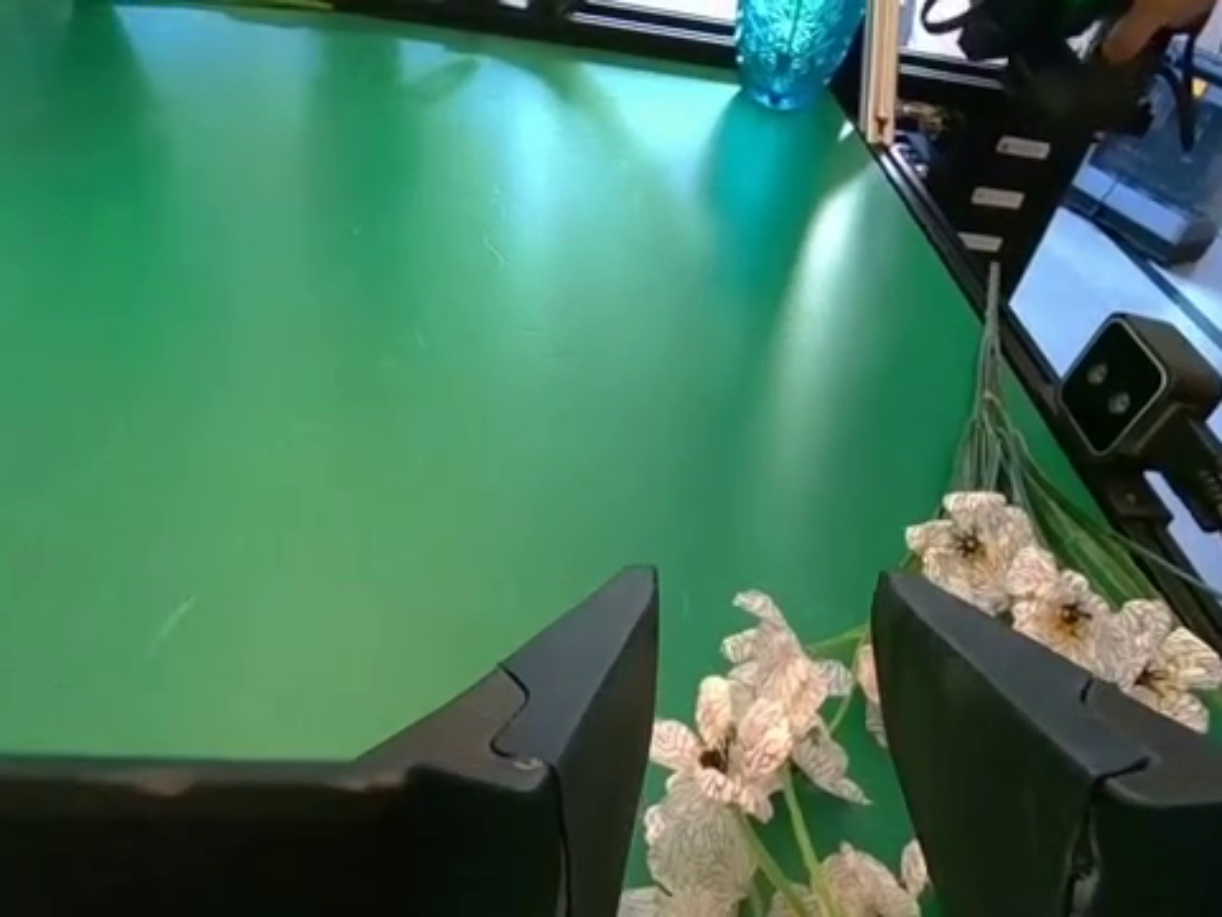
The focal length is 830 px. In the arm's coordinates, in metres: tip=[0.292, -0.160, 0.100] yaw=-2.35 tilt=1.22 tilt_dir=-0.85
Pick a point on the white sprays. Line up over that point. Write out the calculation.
White sprays: pixel (1045, 599)
Where the gripper would land: below the image
Offset right in the image ≈ 0.090 m
Offset up in the image ≈ 0.057 m
Image right, in the arm's axes = (cos(yaw), sin(yaw)) = (cos(-2.35), sin(-2.35)) = (-0.703, -0.711)
Image up, in the arm's axes = (-sin(yaw), cos(yaw)) = (0.711, -0.703)
Move = offset right × image right + offset up × image up = 0.090 × (-0.703, -0.711) + 0.057 × (0.711, -0.703) = (-0.023, -0.104) m
New position = tip + move = (0.292, -0.160) + (-0.023, -0.104) = (0.269, -0.264) m
Length of the move = √((-0.023)² + (-0.104)²) = 0.107 m
Lined up already (within 0.02 m)? 0.107 ≥ 0.02, so no
